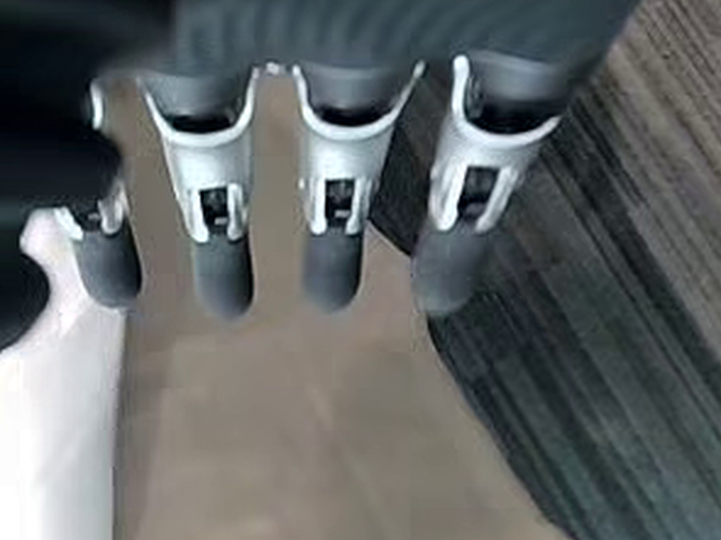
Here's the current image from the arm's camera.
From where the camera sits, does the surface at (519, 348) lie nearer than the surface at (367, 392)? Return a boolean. false
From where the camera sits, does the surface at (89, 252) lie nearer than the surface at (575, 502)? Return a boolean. true
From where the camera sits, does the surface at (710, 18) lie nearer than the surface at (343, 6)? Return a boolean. false
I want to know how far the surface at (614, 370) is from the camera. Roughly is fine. Measured from the camera, the surface at (614, 370) is 33 inches away.
